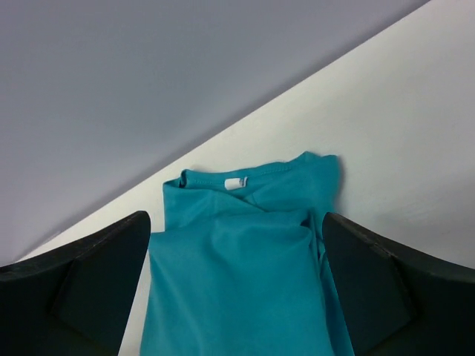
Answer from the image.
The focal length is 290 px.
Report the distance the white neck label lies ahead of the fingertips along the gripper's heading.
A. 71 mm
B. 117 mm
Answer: B.
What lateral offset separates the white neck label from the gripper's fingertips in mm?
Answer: right: 2 mm
